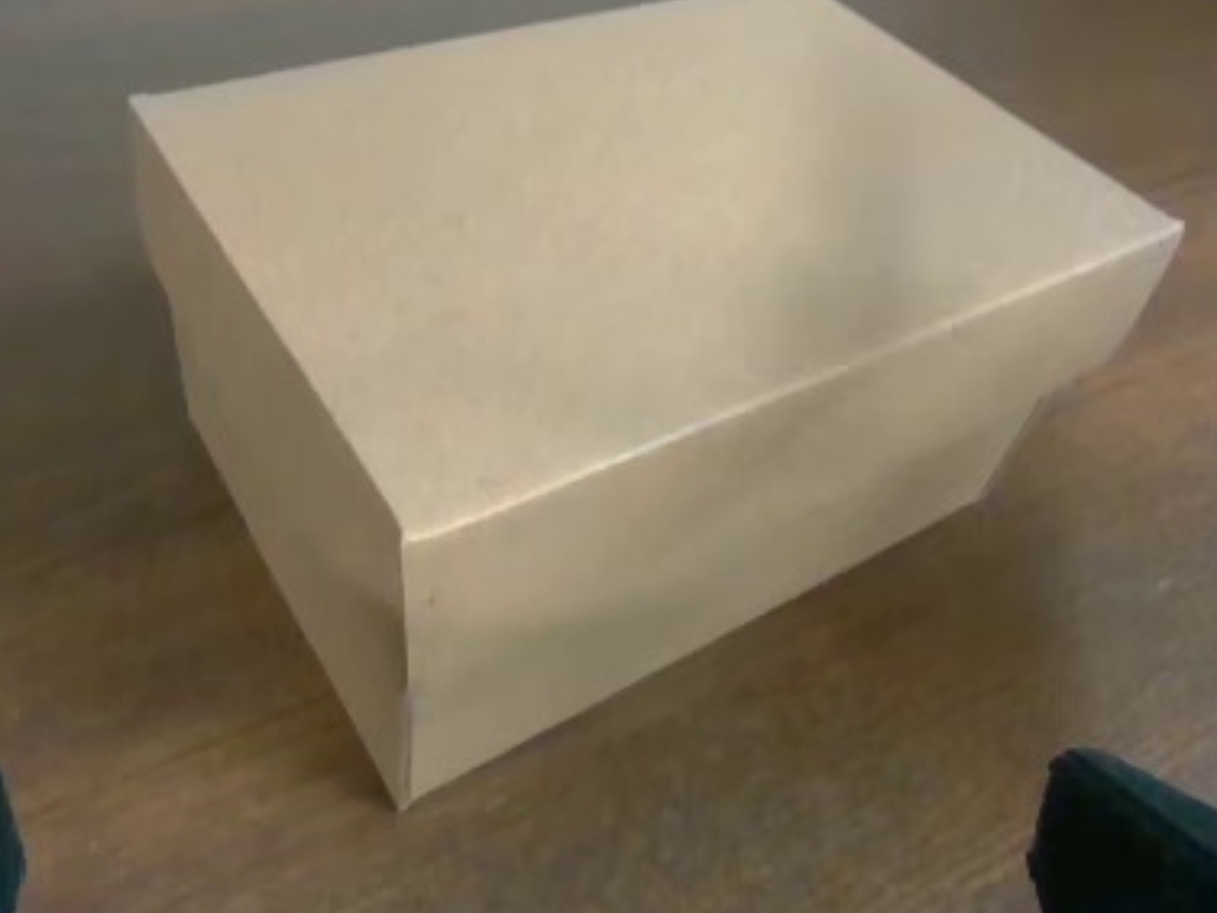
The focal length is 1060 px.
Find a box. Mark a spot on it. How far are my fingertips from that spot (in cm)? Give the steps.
Where the fingertips would meet: pixel (528, 805), depth ≈ 9.5 cm
Box: pixel (642, 283), depth ≈ 19.8 cm
Ahead = object depth − fingertip depth = 19.8 − 9.5 = 10.3 cm
Right of the fingertips ≈ 2.0 cm
Down from the fingertips ≈ -6.2 cm
Straight-line distance = √(ahead² + right² + down²) = √(10.3² + 2.0² + (-6.2)²) = 12.2 cm
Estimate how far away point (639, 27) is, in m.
0.272
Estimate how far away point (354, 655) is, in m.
0.213
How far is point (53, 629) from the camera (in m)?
0.250
